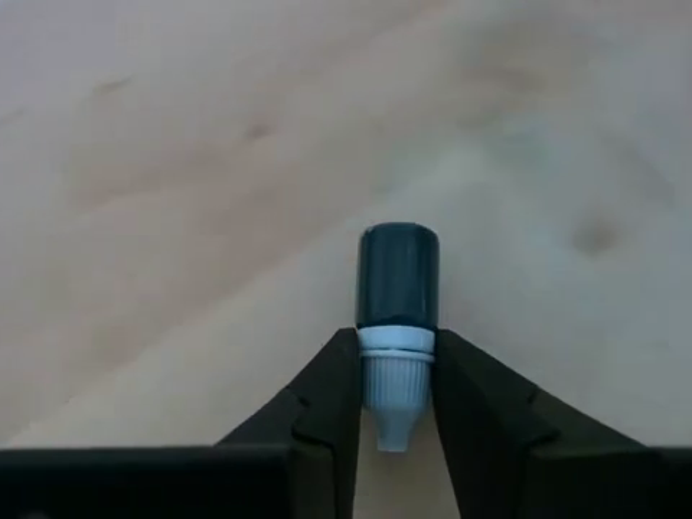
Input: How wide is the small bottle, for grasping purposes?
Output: 0.6in
